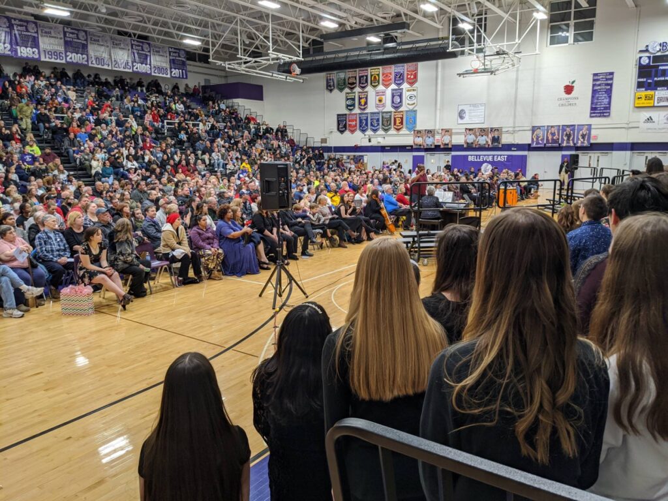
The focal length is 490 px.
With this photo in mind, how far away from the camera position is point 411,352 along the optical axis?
1531mm

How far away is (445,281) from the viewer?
7.30ft

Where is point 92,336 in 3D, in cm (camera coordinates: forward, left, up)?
(525, 259, -92)

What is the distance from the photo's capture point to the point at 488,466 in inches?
30.5

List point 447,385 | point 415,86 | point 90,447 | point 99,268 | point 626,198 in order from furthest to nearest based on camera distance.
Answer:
point 415,86 → point 99,268 → point 90,447 → point 626,198 → point 447,385

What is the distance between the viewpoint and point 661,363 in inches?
44.3

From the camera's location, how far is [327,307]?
6.29 m

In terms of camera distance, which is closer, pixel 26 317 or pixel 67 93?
pixel 26 317

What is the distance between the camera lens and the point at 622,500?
3.90ft

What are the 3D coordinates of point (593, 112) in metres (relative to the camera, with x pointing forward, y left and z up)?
(18.58, -9.87, 5.24)

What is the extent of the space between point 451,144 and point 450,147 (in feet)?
0.53

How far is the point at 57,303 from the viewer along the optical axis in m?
6.52

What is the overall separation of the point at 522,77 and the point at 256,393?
68.8ft

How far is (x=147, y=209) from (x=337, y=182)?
28.9 feet

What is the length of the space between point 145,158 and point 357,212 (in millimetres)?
8303

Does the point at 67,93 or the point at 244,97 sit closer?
the point at 67,93

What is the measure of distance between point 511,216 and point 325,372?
73 centimetres

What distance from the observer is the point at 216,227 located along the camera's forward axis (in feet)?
26.8

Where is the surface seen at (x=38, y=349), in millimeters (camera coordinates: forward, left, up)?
(4844, 2921, -984)

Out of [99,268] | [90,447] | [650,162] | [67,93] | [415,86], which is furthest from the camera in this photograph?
[415,86]

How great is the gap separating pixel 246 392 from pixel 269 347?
1003 mm

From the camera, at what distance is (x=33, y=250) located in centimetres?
670
